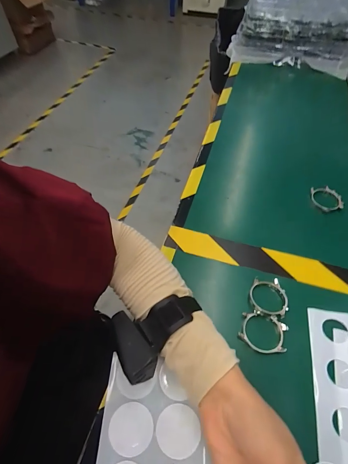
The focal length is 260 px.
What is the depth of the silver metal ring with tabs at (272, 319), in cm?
30.8
